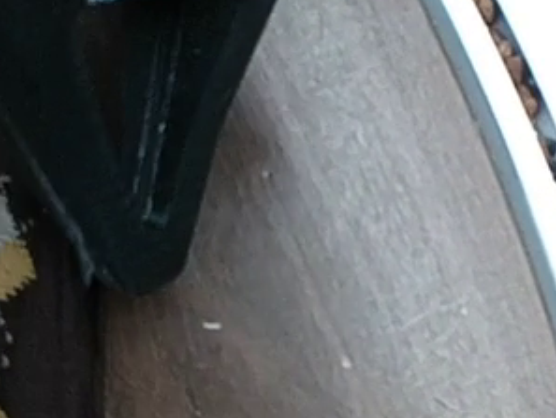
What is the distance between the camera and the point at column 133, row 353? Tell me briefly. Estimated at 5.8 inches.
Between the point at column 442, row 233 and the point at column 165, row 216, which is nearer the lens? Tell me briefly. The nearer one is the point at column 165, row 216.
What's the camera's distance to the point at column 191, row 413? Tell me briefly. Close to 5.7 inches.
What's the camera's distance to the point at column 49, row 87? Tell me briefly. Maybe 3.5 inches.
